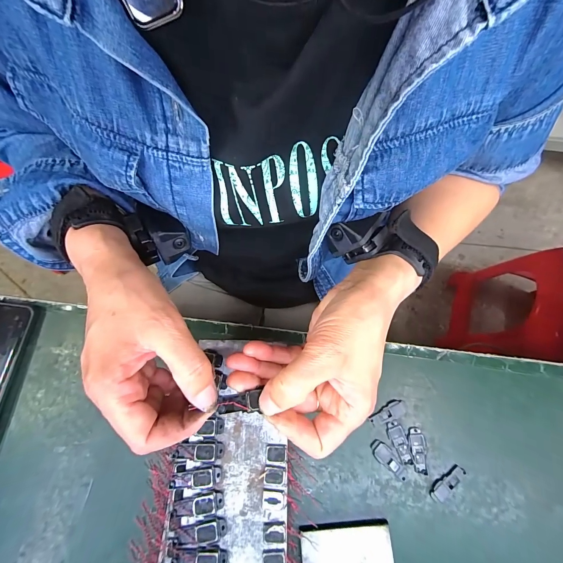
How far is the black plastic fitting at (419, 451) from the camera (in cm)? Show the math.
Edge pixels: (414, 427), (424, 475)
Physical span ≈ 4.8 cm
Span in the image = √((424 − 414)² + (475 − 427)²) = 49 px
Focal length ≈ 280 px
Distance from the camera = focal length × physical span ÷ span in the image = 280 × 4.8 ÷ 49 = 27.4 cm
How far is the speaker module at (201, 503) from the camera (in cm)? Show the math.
Edge pixels: (175, 513), (223, 498)
Physical span ≈ 3.9 cm
Span in the image = √((223 − 175)² + (513 − 498)²) = 50 px
Distance from the camera = focal length × physical span ÷ span in the image = 280 × 3.9 ÷ 50 = 21.8 cm
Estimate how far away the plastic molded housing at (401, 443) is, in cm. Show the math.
Edge pixels: (391, 421), (409, 465)
Physical span ≈ 4.6 cm
Span in the image = √((409 − 391)² + (465 − 421)²) = 48 px
Distance from the camera = focal length × physical span ÷ span in the image = 280 × 4.6 ÷ 48 = 26.8 cm
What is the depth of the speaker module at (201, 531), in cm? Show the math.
Edge pixels: (168, 537), (225, 521)
Physical span ≈ 4.5 cm
Span in the image = √((225 − 168)² + (537 − 521)²) = 59 px
Distance from the camera = focal length × physical span ÷ span in the image = 280 × 4.5 ÷ 59 = 21.4 cm
